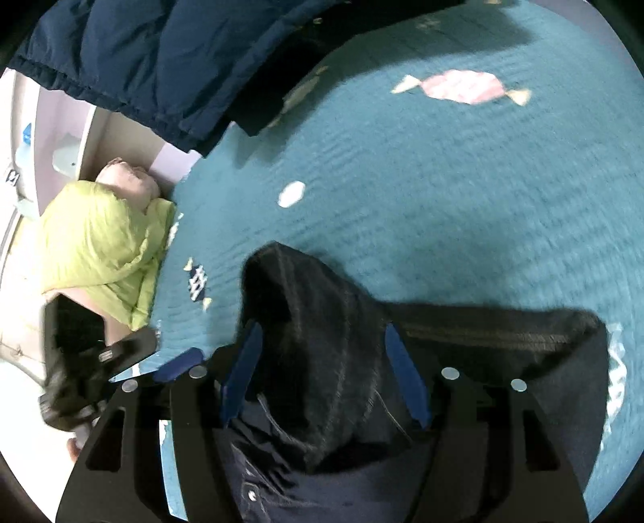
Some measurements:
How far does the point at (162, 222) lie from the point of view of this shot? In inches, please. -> Roughly 26.0 in
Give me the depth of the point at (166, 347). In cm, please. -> Roughly 44.1 cm
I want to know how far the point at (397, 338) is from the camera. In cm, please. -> Roughly 9.9 cm
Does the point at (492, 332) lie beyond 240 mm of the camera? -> No
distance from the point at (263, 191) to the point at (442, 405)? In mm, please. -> Roughly 351 mm
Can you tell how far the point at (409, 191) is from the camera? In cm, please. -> Roughly 20.4 cm
